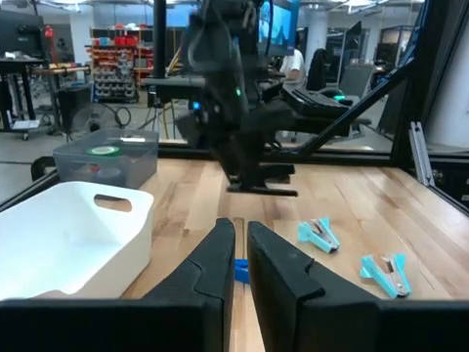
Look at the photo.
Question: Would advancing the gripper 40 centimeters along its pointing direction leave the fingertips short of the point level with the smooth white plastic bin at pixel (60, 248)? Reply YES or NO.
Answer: NO

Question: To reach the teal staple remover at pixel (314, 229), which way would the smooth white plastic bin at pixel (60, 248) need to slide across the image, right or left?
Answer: right

